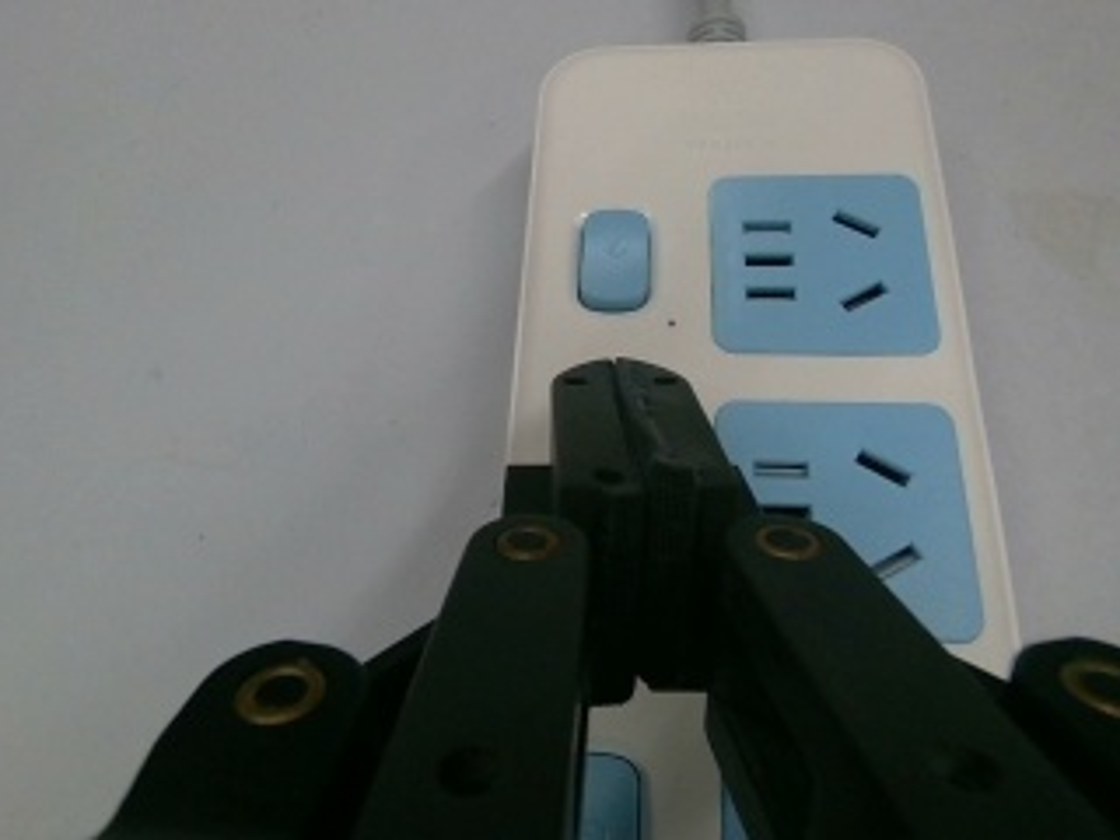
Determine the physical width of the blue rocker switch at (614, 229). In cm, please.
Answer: Just about 1.1 cm.
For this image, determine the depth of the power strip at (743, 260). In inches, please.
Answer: Somewhere near 4.9 in.
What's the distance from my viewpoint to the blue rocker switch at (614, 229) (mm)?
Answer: About 127 mm.
